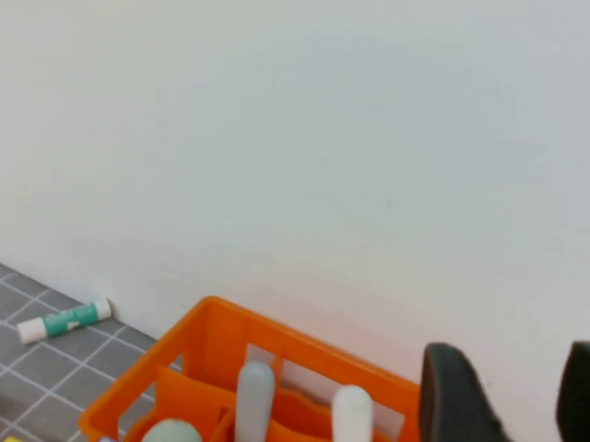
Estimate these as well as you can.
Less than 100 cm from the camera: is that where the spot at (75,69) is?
Yep.
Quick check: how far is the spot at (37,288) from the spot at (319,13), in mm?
426
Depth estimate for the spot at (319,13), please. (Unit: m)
0.337
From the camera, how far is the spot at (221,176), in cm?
45.4
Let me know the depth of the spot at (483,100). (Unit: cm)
32.0
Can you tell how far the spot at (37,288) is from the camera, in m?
0.591
